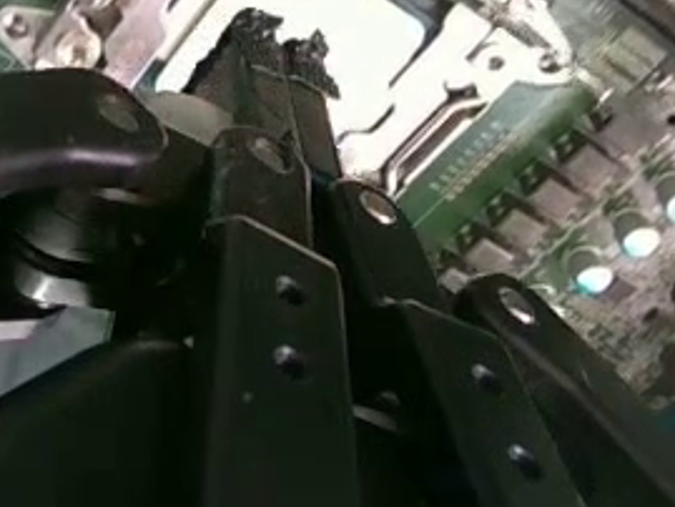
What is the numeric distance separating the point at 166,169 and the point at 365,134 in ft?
0.322

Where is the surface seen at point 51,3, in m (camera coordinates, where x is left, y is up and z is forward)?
(0.057, 0.050, 0.190)

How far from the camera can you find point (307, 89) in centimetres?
14.8

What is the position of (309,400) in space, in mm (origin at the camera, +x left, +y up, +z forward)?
(2, -11, 81)

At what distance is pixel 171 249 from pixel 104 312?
0.034ft

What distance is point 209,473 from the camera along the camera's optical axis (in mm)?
69

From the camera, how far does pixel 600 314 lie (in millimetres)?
257

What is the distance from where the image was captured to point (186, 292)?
9.8 cm

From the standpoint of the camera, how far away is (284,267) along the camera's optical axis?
9.6 cm

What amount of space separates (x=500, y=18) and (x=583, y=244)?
6.5 cm

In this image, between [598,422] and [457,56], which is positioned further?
[457,56]

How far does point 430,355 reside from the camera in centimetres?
9.6

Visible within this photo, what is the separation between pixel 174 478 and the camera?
7.3 centimetres

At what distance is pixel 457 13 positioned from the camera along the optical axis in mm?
192

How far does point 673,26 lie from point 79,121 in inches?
5.49

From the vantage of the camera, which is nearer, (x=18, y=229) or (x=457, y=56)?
(x=18, y=229)

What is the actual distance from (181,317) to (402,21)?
0.112m

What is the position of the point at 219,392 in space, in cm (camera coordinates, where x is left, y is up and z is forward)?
(0.9, -1.0, 7.6)

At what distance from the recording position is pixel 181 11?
0.185 metres
